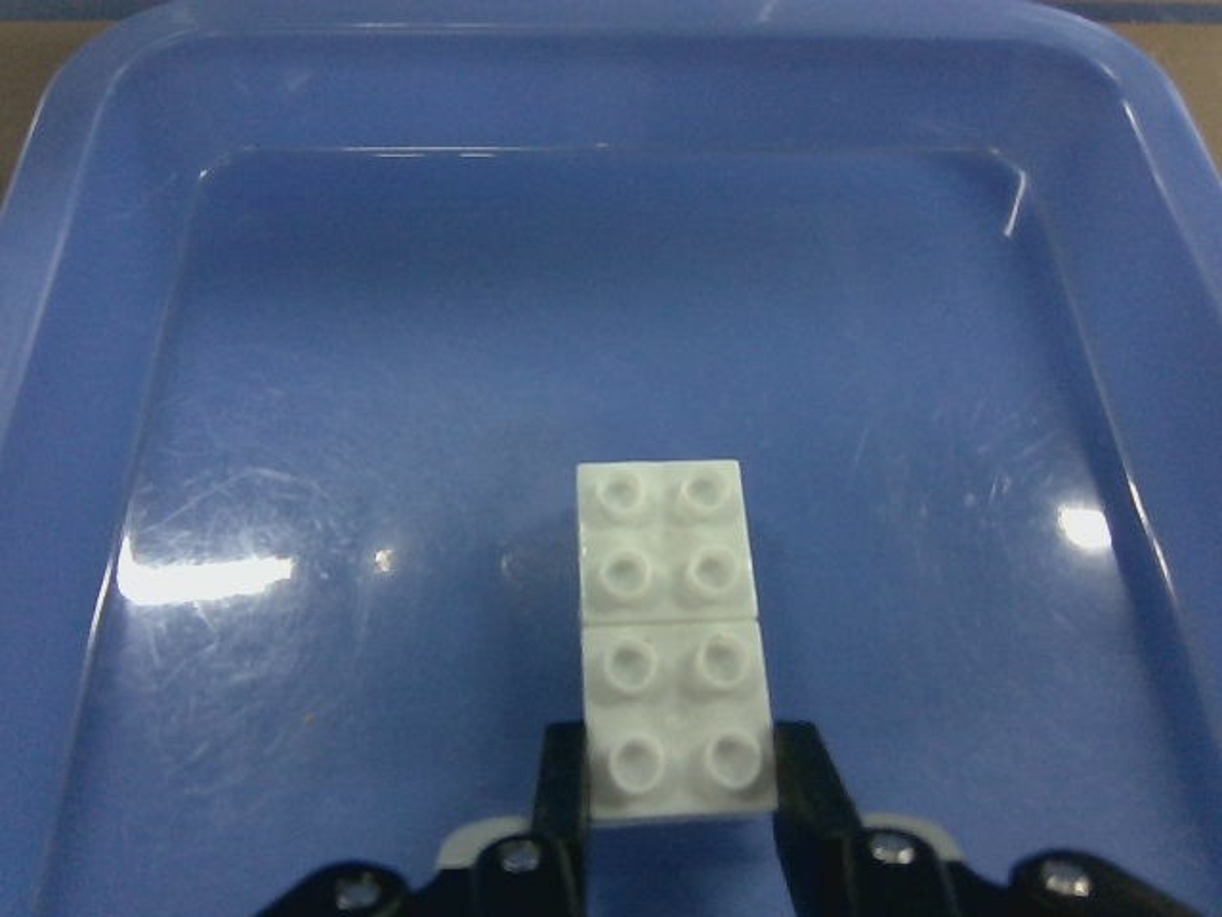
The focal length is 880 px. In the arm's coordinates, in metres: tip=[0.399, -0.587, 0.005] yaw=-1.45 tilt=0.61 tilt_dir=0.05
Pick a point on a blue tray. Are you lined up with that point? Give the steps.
Blue tray: at (354, 268)
Where the gripper would land if it went straight down: (682, 784)
Error right in the picture ≈ -0.074 m
Error up in the picture ≈ 0.119 m
Picture right, in the arm's axes = (cos(yaw), sin(yaw)) = (cos(-1.45), sin(-1.45)) = (0.121, -0.993)
Picture up, in the arm's axes = (-sin(yaw), cos(yaw)) = (0.993, 0.121)
Move = error right * picture right + error up * picture up = -0.074 * (0.121, -0.993) + 0.119 * (0.993, 0.121) = (0.109, 0.088) m
New position = tip + move = (0.399, -0.587) + (0.109, 0.088) = (0.508, -0.499) m
Length of the move = sqrt(0.109^2 + 0.088^2) = 0.140 m
Lined up (within 0.02 m)? 0.140 >= 0.02, so no
